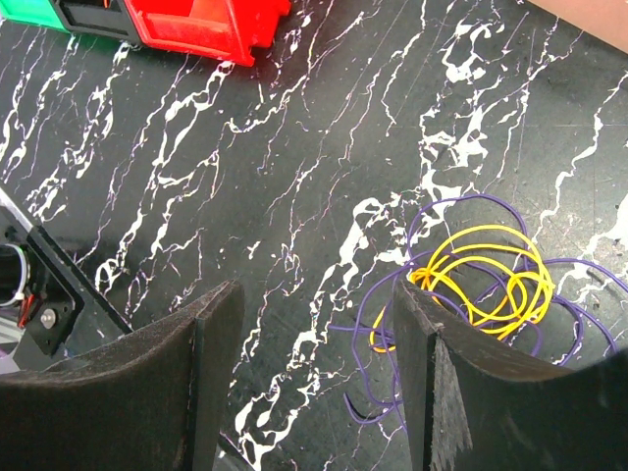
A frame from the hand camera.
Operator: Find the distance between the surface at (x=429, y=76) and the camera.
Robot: 28.4 centimeters
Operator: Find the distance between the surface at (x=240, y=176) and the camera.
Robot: 35.1 centimeters
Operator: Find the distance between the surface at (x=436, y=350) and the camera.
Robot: 8.7 centimeters
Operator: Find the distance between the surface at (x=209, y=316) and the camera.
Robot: 10.9 centimeters
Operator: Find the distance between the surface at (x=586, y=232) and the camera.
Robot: 23.0 centimeters
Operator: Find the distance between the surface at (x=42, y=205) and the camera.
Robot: 47.7 centimeters
